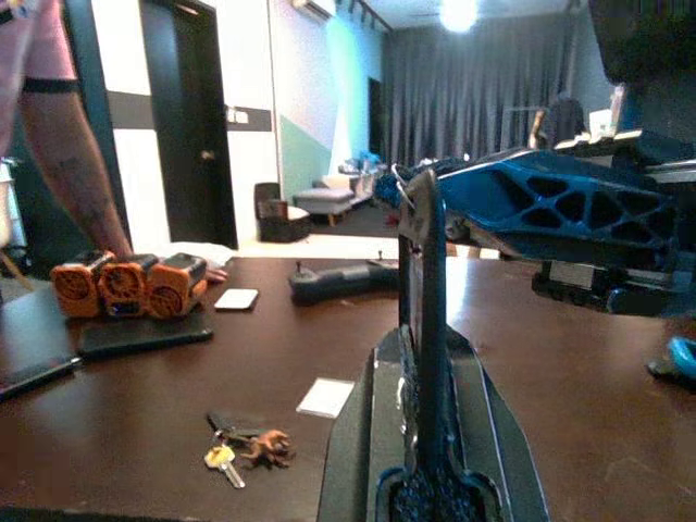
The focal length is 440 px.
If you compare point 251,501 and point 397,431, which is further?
point 251,501

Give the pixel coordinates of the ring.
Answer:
(400, 188)

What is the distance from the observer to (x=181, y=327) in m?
0.593

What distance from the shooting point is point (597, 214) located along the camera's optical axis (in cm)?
10.6

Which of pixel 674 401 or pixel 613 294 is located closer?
pixel 613 294

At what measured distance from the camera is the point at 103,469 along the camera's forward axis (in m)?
0.351

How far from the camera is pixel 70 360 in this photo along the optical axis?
19.83 inches

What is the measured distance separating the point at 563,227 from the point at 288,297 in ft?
2.152

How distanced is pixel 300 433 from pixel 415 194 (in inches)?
14.02

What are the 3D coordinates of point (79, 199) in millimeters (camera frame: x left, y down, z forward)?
(422, -91, 665)

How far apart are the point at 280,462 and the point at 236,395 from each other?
11.5 centimetres

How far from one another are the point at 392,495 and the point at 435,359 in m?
0.021

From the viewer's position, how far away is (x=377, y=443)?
0.070 meters

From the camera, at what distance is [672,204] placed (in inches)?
4.34

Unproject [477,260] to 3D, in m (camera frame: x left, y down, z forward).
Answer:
(-0.250, 0.002, 0.916)

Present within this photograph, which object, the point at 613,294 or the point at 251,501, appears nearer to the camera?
the point at 613,294

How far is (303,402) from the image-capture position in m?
0.435

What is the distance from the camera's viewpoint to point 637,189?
0.351 ft
